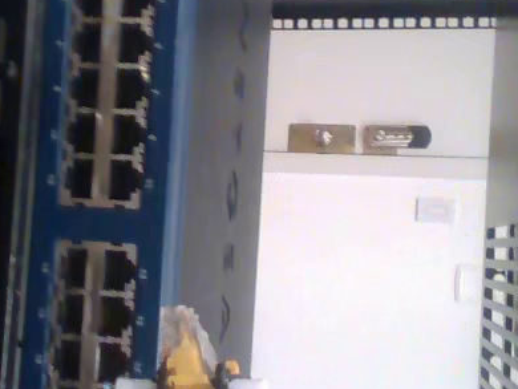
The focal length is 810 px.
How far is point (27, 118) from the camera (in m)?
0.25
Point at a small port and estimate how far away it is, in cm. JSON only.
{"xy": [118, 275], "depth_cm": 24.8}
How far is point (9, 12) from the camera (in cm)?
25.0
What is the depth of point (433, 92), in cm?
200.9
